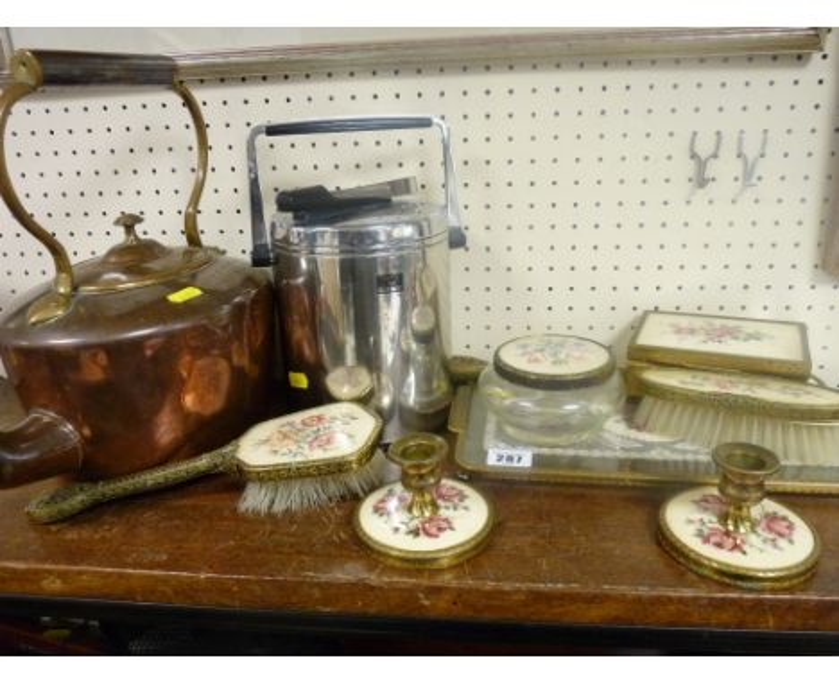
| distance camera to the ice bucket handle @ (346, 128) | 67 centimetres |
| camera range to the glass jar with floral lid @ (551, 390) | 65 centimetres |
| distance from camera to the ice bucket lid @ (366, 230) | 64 centimetres |
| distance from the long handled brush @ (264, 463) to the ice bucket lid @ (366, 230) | 18 centimetres |
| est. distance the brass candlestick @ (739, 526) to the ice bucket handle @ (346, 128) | 39 centimetres |
